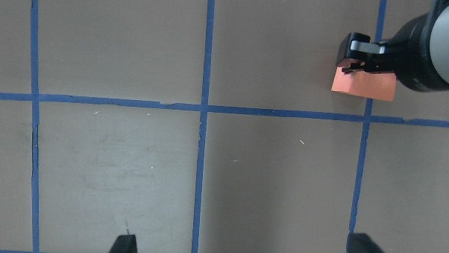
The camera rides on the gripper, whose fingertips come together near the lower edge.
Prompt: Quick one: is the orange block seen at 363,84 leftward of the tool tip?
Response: no

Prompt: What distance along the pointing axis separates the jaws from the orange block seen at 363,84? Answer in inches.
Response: That'd be 12.1 inches.

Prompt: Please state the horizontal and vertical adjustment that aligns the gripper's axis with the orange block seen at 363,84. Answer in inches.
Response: It's 6.6 inches right and 2.7 inches up.

